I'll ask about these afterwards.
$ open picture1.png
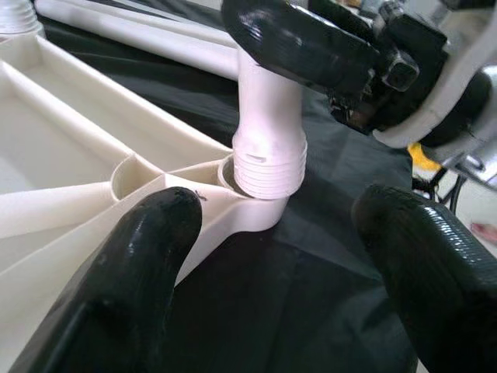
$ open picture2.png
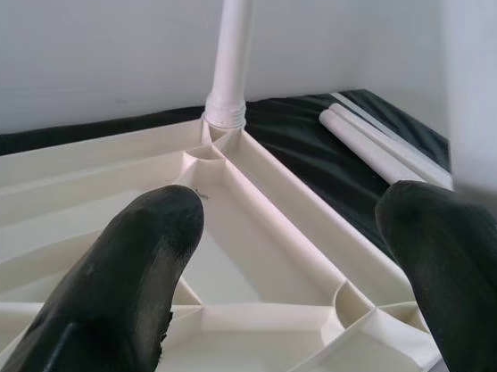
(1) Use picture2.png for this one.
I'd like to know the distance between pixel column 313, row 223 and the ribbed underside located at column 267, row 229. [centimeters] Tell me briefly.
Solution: About 4.6 centimeters apart.
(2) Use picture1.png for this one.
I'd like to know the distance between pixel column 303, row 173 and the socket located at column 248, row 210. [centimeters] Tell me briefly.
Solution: My estimate is 4.8 centimeters.
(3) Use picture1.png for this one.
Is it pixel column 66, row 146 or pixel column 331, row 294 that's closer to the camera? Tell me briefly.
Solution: Pixel column 331, row 294 is closer.
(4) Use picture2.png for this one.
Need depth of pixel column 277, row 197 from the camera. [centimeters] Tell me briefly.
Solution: The depth is 38.3 centimeters.
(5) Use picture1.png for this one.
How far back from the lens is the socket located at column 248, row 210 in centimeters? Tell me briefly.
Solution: I'd estimate 23.4 centimeters.
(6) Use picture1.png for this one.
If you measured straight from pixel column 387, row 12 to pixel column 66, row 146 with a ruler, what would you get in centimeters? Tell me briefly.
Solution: Estimated: 25.4 centimeters.
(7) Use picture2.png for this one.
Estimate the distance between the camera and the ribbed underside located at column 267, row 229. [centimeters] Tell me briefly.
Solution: 34.6 centimeters or so.
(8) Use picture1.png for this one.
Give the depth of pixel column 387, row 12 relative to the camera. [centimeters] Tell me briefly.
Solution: Estimated at 12.9 centimeters.
